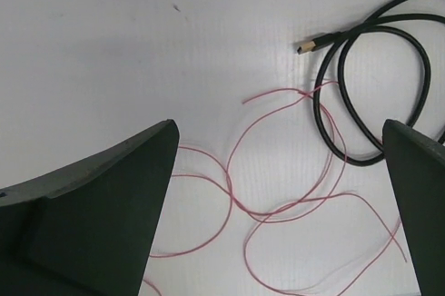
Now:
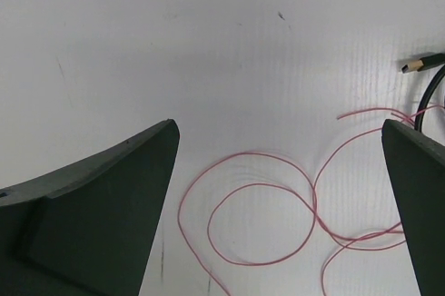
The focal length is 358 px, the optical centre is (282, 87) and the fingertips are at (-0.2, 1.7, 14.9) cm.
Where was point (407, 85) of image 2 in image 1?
[304, 65]
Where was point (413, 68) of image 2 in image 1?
[307, 49]
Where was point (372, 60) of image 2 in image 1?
[270, 44]
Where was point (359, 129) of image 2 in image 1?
[264, 110]
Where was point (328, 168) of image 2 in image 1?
[238, 150]
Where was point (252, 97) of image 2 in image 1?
[155, 91]
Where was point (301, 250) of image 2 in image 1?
[222, 232]
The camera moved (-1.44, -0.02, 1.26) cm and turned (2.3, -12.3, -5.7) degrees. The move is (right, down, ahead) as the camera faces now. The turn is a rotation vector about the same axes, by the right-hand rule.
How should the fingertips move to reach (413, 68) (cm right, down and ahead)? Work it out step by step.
Match in image 1: (307, 49)
Lens distortion: small
With the camera's turn undone = (307, 49) rotated by (-2.3, 12.3, 5.7) degrees = (389, 69)
Shift in x = 389 - 413 = -24 px
Pixels from centre = 389 - 282 = 107 px
Depth = (focal length * move right - pixels from centre * move ahead) / shift = (358 * (-1.44) - 107 * 1.26) / (-24) = (-515.52 - 134.82) / (-24) = -650.34 / (-24) = 27.1 cm
Right of the camera = (x - centre x) * depth / focal length = (413 - 282) * 27.1 / 358 = 9.9 cm
Down from the camera = (y - centre y) * depth / focal length = (68 - 87) * 27.1 / 358 = -1.4 cm
From the fingertips = (right, down, depth) - fingertips = (9.9, -1.4, 27.1) - (-0.2, 1.7, 14.9) = (10.1, -3.1, 12.2) cm
Between the fingers? no
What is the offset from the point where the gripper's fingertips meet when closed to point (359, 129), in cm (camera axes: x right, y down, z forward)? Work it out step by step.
Match in image 1: (264, 110)
Lens distortion: small
With the camera's turn undone = (264, 110) rotated by (-2.3, 12.3, 5.7) degrees = (338, 127)
Shift in x = 338 - 359 = -21 px
Pixels from centre = 338 - 282 = 56 px
Depth = (focal length * move right - pixels from centre * move ahead) / shift = (358 * (-1.44) - 56 * 1.26) / (-21) = (-515.52 - 70.56) / (-21) = -586.08 / (-21) = 27.9 cm
Right of the camera = (x - centre x) * depth / focal length = (359 - 282) * 27.9 / 358 = 6.0 cm
Down from the camera = (y - centre y) * depth / focal length = (129 - 87) * 27.9 / 358 = 3.3 cm
From the fingertips = (right, down, depth) - fingertips = (6.0, 3.3, 27.9) - (-0.2, 1.7, 14.9) = (6.2, 1.6, 13.0) cm
Between the fingers? no
